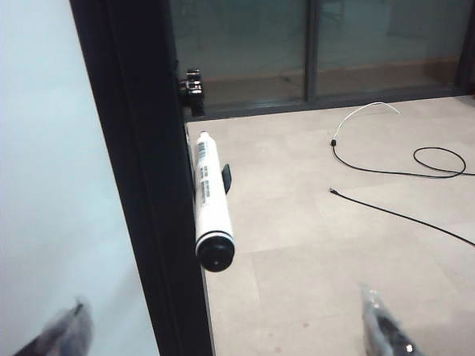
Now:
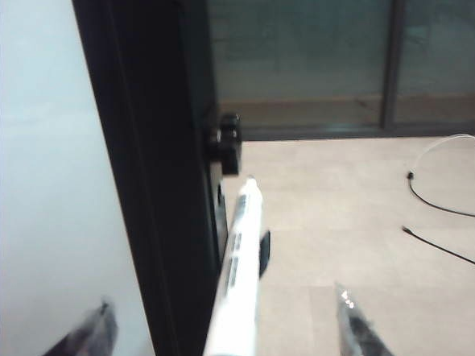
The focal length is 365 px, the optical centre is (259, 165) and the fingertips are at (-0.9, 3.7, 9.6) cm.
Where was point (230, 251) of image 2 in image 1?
[200, 178]
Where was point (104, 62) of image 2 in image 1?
[96, 26]
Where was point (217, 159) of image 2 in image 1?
[187, 105]
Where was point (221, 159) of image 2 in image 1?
[190, 105]
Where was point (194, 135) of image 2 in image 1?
[171, 81]
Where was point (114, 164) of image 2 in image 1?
[102, 112]
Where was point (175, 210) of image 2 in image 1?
[158, 144]
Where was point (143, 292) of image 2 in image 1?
[130, 224]
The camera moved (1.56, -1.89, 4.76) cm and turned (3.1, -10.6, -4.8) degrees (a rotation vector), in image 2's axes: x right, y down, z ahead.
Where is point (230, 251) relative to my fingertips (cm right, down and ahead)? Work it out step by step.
In image 1: (200, 178)
Lens distortion: small
Corrected for the turn = (200, 178) rotated by (-3.1, 10.6, 4.8) degrees = (266, 195)
Disparity in y = 195 - 251 = -56 px
Pixels from centre = 195 - 165 = 30 px
Depth = (focal length · move down - pixels from centre · move ahead) / disparity = (365 · (-1.89) - 30 · 4.76) / (-56) = (-689.85 - 142.8) / (-56) = -832.65 / (-56) = 14.9 cm
Right of the camera = (x - centre x) · depth / focal length = (230 - 259) · 14.9 / 365 = -1.2 cm
Down from the camera = (y - centre y) · depth / focal length = (251 - 165) · 14.9 / 365 = 3.5 cm
From the fingertips = (right, down, depth) - fingertips = (-1.2, 3.5, 14.9) - (-0.9, 3.7, 9.6) = (-0.3, -0.2, 5.3) cm
Would the fingertips close on that exact spot? no
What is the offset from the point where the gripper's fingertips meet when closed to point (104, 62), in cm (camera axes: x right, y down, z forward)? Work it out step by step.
In image 1: (96, 26)
Lens distortion: small
Corrected for the turn = (96, 26) rotated by (-3.1, 10.6, 4.8) degrees = (184, 46)
Disparity in x = 184 - 104 = 80 px
Pixels from centre = 184 - 259 = -75 px
Depth = (focal length · move right - pixels from centre · move ahead) / disparity = (365 · 1.56 - (-75) · 4.76) / 80 = (569.4 - (-357)) / 80 = 926.4 / 80 = 11.6 cm
Right of the camera = (x - centre x) · depth / focal length = (104 - 259) · 11.6 / 365 = -4.9 cm
Down from the camera = (y - centre y) · depth / focal length = (62 - 165) · 11.6 / 365 = -3.3 cm
From the fingertips = (right, down, depth) - fingertips = (-4.9, -3.3, 11.6) - (-0.9, 3.7, 9.6) = (-4.0, -7.0, 2.0) cm
Would the fingertips close on that exact spot? no
